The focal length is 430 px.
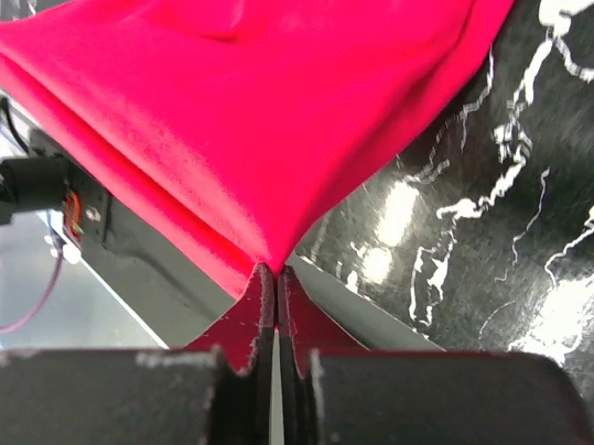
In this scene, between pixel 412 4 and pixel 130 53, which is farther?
pixel 130 53

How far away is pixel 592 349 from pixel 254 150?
0.179 metres

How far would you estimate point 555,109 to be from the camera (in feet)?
0.640

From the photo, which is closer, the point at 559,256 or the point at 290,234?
the point at 290,234

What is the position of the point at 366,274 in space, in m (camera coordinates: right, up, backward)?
(0.043, -0.032, -0.269)

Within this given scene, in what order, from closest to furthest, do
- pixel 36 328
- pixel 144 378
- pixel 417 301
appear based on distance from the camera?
pixel 144 378 < pixel 417 301 < pixel 36 328

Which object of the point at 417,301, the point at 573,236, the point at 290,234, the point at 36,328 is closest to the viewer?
the point at 290,234

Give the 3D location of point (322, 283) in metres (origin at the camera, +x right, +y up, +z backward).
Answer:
(0.017, -0.041, -0.291)

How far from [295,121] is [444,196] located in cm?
9.1

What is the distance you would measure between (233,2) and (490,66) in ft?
0.506

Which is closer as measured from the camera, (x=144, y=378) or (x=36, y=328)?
(x=144, y=378)

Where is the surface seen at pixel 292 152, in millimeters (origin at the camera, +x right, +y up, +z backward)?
(-2, 31, -191)

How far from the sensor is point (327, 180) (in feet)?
0.597

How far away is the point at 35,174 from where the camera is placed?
1.477 feet

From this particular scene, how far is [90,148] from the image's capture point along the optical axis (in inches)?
8.17

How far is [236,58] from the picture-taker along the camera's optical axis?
0.231 metres

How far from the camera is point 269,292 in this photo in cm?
11.5

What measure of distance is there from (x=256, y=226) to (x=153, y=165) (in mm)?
64

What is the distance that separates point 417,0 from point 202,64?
0.113 metres

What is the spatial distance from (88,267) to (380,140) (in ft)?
1.368

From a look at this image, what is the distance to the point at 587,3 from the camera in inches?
7.19

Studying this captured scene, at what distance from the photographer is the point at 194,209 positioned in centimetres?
17.7

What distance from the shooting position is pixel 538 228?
0.678 feet
